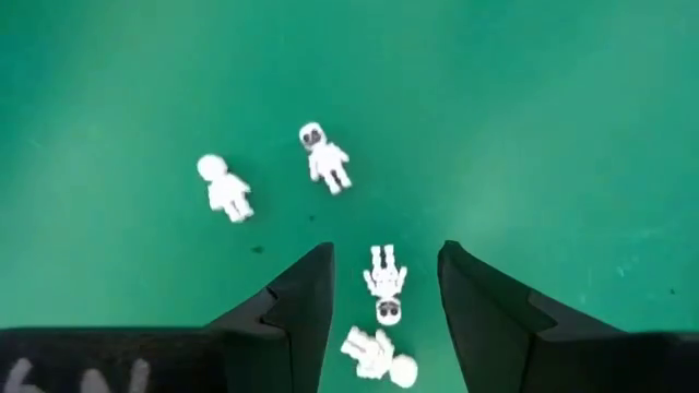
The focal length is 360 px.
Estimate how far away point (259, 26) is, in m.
0.189
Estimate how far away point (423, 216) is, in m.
0.173
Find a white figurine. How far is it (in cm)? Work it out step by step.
Pixel: (329, 157)
Edge pixels: (317, 124), (337, 193)
Span in pixels = sqrt((337 - 317)^2 + (193 - 124)^2) = 72 px
Physical span ≈ 3.6 cm
Depth = focal length * physical span / span in pixels = 360 * 3.6 / 72 = 18.0 cm
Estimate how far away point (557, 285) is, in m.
0.165
